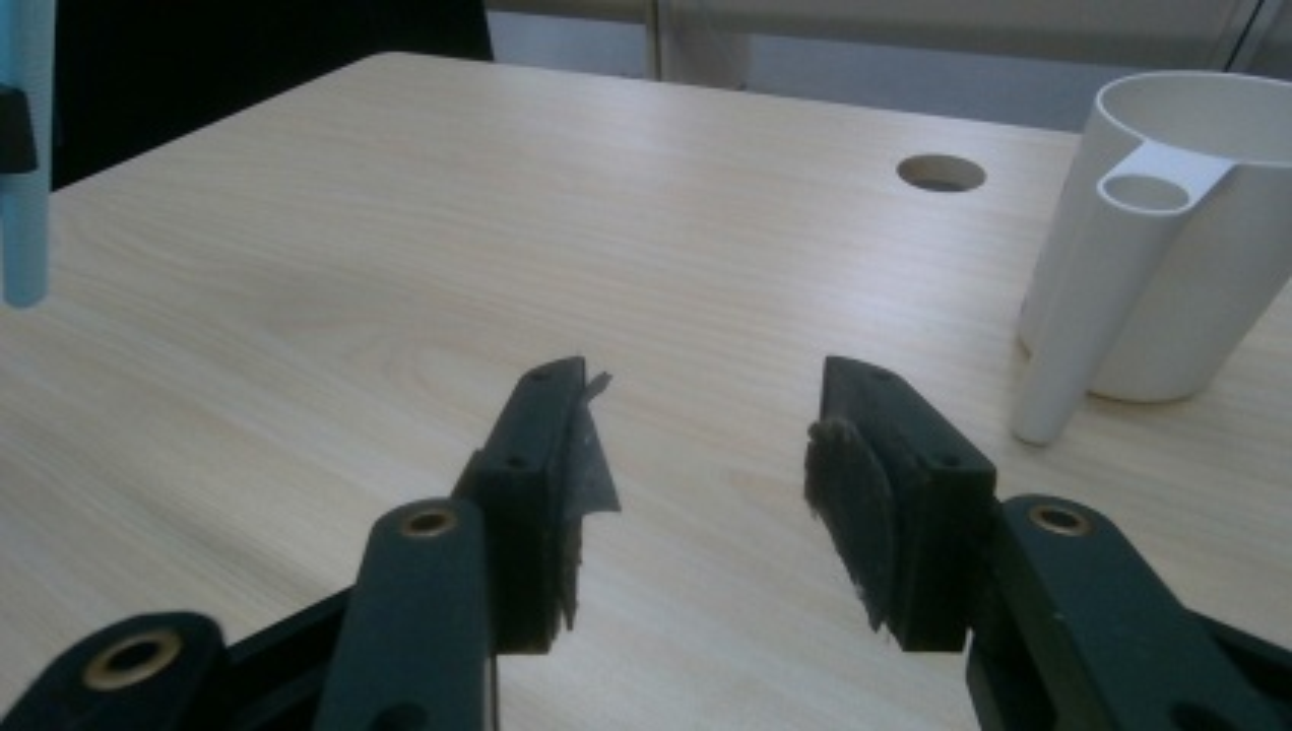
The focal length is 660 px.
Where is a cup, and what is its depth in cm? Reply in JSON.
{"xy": [1186, 114], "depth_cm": 23.6}
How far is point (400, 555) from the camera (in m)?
0.063
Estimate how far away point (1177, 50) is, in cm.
116.5
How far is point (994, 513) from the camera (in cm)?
7.1
